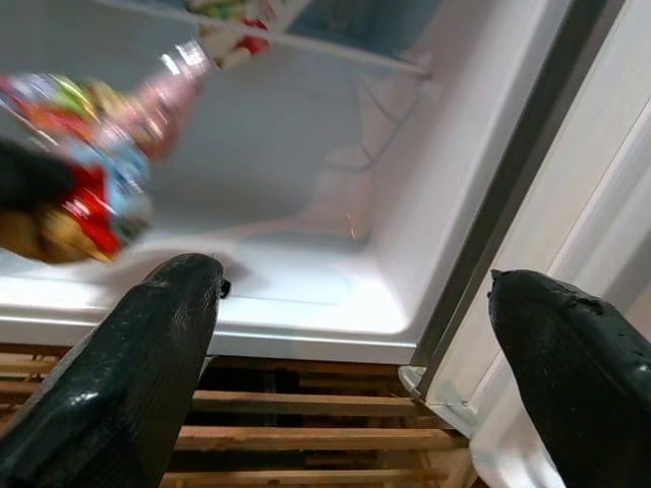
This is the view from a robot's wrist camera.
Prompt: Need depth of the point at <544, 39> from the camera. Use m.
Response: 0.219 m or so.

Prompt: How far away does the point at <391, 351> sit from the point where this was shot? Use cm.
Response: Somewhere near 33.1 cm.

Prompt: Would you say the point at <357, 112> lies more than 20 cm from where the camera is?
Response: yes

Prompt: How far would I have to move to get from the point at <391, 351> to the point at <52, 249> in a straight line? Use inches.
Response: Close to 9.6 in.

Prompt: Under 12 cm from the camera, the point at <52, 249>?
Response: no

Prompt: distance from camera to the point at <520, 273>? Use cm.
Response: It's 9.2 cm away.

